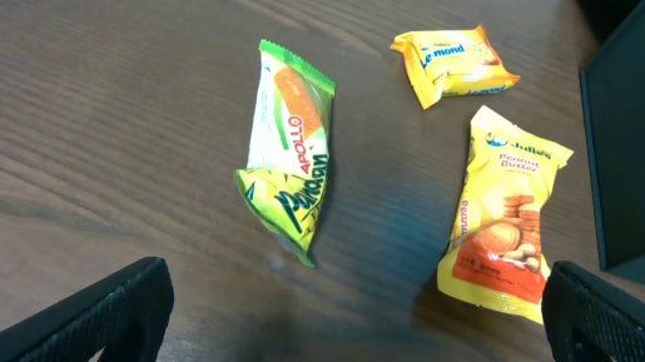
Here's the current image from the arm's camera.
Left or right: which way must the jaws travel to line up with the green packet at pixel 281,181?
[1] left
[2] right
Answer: 1
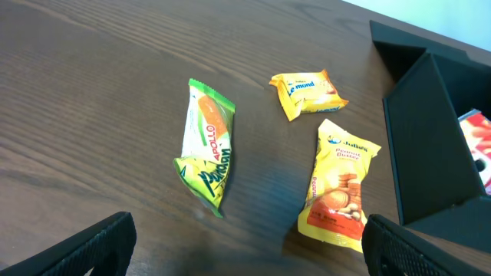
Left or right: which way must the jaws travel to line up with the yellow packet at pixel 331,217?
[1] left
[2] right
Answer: 2
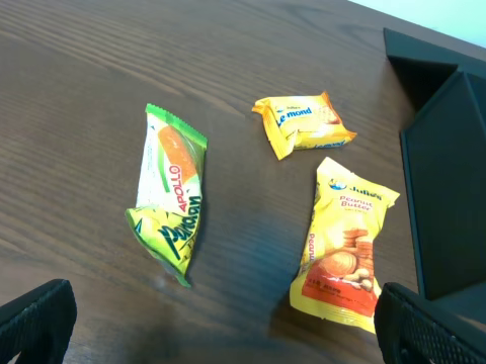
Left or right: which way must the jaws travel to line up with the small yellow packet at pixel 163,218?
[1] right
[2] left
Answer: 2
